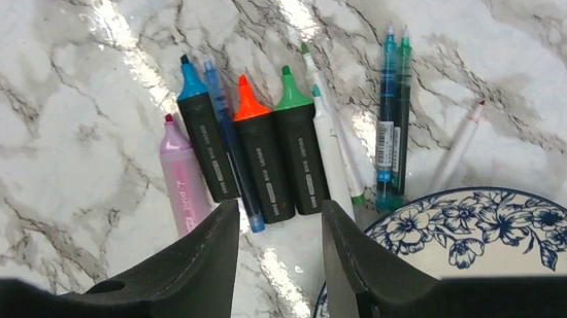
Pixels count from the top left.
Question: fingers to the white pen at (464,136) how far
(Unit: m)
Answer: 0.175

Question: From fingertips to the green cap at (295,98), what's the distance? (Unit: m)
Answer: 0.122

Question: If the gripper were to line up with the teal pen cap at (194,86), would it shift left or right?
Answer: left

Question: How deep is the teal pen cap at (194,86) relative to the fingertips, in the gripper's pointing direction? (Unit: m)
Answer: 0.119

